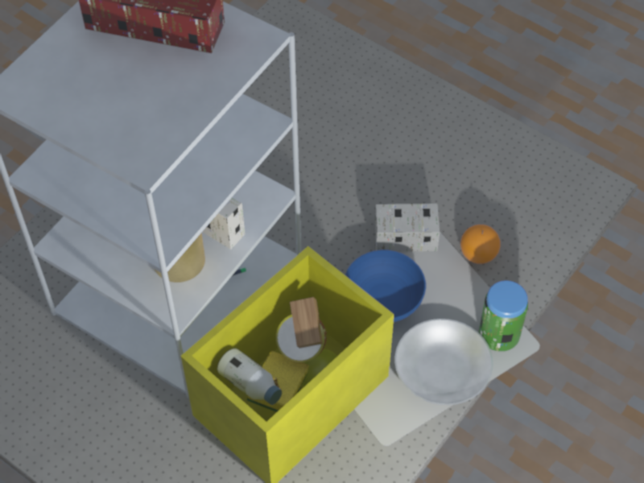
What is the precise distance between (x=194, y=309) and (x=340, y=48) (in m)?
0.860

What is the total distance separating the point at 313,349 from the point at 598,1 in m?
2.227

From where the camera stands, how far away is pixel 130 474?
7.080ft

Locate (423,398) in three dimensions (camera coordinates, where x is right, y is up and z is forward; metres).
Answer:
(0.178, -0.278, 2.193)

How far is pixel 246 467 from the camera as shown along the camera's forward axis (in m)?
2.164

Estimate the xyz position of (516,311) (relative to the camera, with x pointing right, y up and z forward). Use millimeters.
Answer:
(341, -124, 2180)

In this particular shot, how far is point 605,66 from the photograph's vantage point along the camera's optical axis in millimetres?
3787

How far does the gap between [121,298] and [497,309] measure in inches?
25.67

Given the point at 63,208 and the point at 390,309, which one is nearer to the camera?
the point at 63,208

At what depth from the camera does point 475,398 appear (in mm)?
2240

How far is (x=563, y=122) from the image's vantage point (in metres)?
3.664

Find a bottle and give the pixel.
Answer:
(249, 377)

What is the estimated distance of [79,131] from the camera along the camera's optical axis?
1790 mm

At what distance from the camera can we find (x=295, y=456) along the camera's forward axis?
7.000 ft

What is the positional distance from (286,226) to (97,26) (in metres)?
0.692

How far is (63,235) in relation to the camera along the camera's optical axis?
2181 mm

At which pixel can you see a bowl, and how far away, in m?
(390,281), 2.370 m

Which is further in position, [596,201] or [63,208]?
[596,201]

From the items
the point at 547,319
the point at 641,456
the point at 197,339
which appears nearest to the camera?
the point at 197,339
